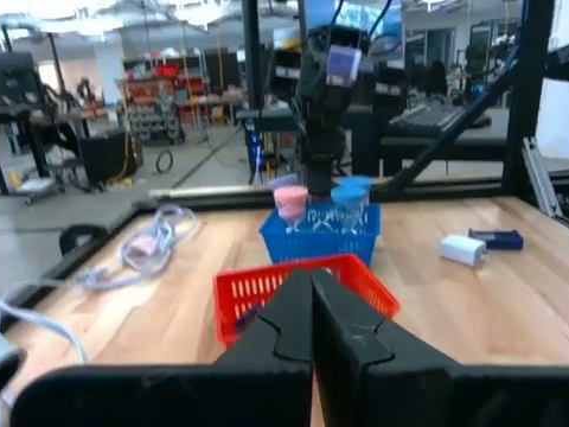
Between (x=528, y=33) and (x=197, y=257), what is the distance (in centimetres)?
63.4

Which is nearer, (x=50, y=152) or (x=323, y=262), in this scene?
(x=323, y=262)

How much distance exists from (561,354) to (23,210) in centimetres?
416.2

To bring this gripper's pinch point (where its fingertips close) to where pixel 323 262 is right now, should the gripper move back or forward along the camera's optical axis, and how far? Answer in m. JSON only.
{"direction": "forward", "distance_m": 0.297}

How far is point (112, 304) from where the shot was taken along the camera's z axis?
0.452 metres

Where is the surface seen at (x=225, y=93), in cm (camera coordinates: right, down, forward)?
(-72.1, -146.8, 468.3)

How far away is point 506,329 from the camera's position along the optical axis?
36.2cm

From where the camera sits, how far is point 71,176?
4114 millimetres

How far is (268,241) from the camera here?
48.6 centimetres

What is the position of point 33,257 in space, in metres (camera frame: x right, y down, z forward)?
(-1.707, 0.302, 2.553)

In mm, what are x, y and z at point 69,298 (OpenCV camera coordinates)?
(-268, 106, 469)

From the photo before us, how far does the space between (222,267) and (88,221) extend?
301.7 cm

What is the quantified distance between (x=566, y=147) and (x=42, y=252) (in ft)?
14.675

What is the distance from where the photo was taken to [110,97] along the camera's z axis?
176.67 inches

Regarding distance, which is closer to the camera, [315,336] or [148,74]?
[315,336]

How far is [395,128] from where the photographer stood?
99.5cm

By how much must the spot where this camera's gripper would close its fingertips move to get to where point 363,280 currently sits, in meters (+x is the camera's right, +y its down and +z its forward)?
(0.069, 0.046, 0.268)

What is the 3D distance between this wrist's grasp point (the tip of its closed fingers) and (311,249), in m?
0.371

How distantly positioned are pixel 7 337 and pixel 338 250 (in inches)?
14.99

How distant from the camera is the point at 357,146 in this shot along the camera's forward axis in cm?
102.6

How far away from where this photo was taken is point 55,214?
11.039ft

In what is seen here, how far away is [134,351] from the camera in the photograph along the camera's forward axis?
368 millimetres

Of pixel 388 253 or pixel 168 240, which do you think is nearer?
pixel 388 253

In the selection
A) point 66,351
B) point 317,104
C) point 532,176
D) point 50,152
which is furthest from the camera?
point 50,152

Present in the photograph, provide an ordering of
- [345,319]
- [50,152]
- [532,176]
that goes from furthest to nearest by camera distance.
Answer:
[50,152]
[532,176]
[345,319]

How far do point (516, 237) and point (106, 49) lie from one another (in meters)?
4.884

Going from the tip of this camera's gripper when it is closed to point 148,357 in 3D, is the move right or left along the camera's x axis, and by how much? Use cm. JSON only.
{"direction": "left", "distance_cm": 13.7}
